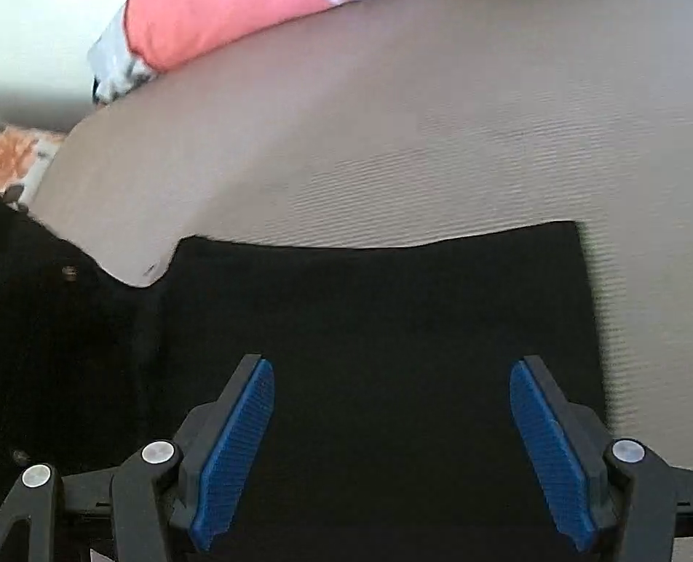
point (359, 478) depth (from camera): 206 mm.
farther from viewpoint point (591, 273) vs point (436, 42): Point (436, 42).
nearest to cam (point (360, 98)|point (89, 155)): Point (360, 98).
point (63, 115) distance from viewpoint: 756 mm.
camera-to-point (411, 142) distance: 293 mm.
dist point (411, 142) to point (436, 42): 116 mm.
